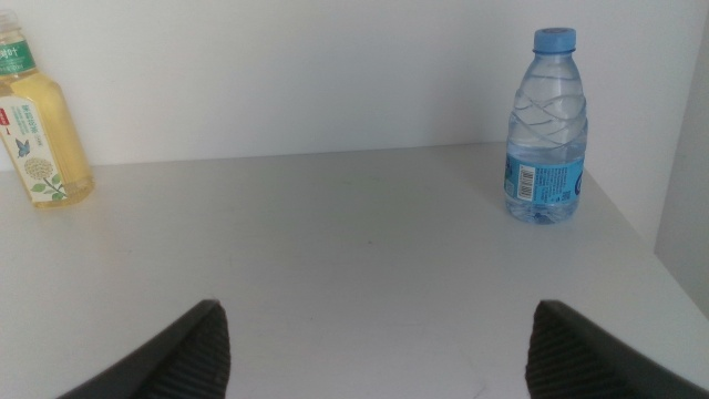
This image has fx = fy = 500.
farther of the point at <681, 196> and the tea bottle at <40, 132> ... The point at <681, 196>
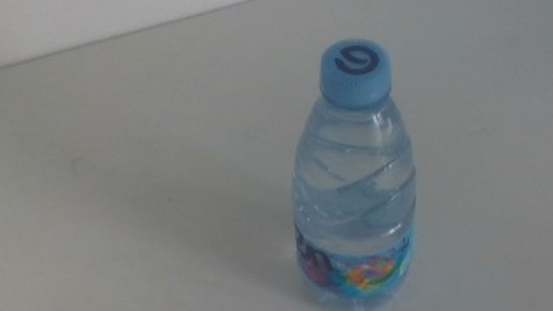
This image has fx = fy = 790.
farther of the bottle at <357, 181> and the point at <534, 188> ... The point at <534, 188>
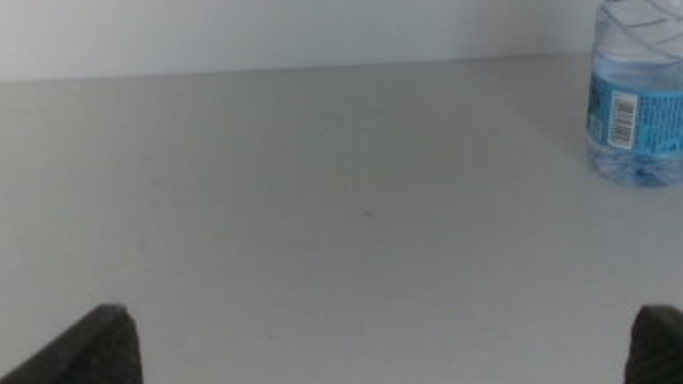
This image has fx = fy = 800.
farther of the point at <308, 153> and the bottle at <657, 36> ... The point at <308, 153>
